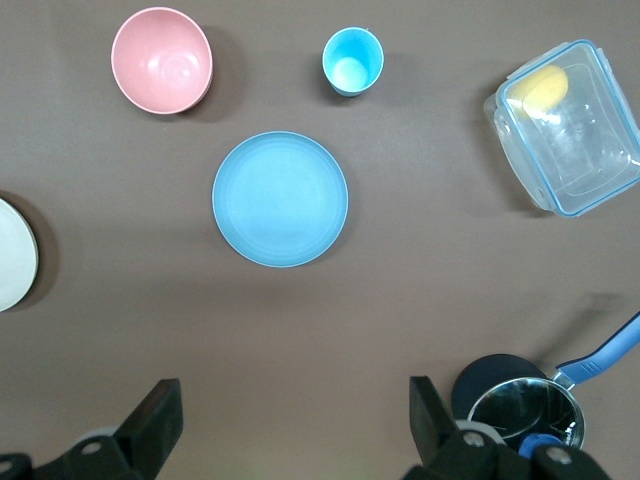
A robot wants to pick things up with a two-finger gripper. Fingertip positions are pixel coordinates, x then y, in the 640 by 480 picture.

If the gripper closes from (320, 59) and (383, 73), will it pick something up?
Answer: Yes

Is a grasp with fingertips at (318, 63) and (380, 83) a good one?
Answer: Yes

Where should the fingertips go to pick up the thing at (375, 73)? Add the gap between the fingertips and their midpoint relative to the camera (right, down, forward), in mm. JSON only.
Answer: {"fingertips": [[319, 60], [383, 71]], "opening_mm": 90, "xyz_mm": [41, -244, 535]}

